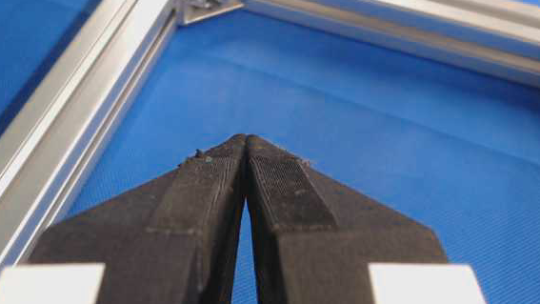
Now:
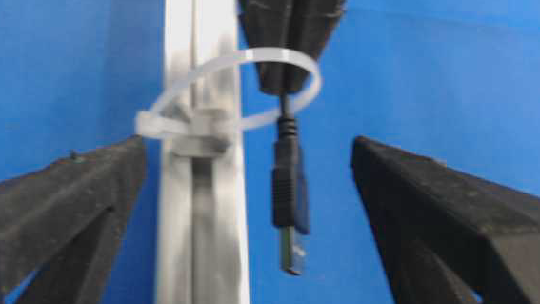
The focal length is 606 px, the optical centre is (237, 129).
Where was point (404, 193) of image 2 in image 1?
on the gripper
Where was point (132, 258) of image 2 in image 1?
out of view
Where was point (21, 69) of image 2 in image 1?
[500, 265]
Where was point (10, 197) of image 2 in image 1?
on the gripper
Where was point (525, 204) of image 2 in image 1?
on the gripper
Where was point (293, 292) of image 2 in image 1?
out of view
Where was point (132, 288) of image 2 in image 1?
out of view
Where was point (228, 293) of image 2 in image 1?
out of view
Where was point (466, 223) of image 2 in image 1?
on the gripper
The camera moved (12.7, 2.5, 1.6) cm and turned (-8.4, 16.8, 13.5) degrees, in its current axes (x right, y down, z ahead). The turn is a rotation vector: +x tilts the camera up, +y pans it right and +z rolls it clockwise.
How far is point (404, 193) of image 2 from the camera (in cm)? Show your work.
Same point in image 1: it moves with the camera, so can't triangulate
Estimated depth ≈ 11.6 cm
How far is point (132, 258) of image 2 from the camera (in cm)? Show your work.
Same point in image 1: out of view, so can't triangulate
Estimated depth ≈ 21.7 cm
